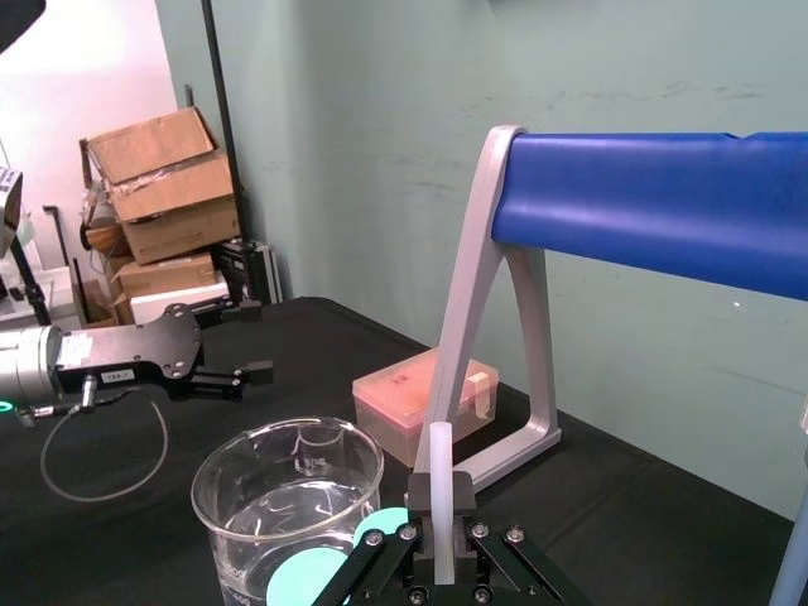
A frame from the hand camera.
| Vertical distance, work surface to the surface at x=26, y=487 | 0mm |
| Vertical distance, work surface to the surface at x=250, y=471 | 97mm |
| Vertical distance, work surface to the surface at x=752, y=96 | 289mm |
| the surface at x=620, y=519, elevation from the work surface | 0mm |
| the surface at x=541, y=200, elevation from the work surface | 233mm |
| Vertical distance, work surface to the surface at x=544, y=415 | 30mm |
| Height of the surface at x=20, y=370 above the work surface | 136mm |
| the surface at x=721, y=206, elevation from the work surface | 239mm |
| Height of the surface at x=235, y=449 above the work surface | 115mm |
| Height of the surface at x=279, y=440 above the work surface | 109mm |
